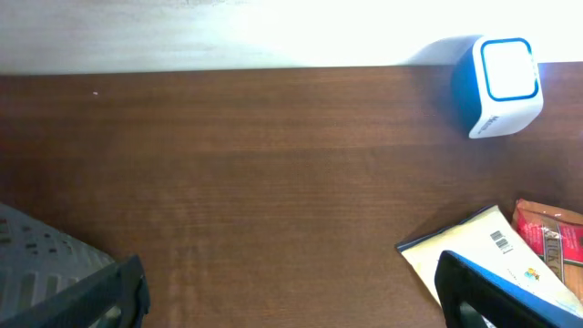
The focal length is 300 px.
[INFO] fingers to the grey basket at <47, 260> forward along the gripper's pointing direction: 9.3 cm.
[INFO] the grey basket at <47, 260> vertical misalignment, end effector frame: Down: 8.7 cm.
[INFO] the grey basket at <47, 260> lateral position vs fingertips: Left: 18.1 cm.
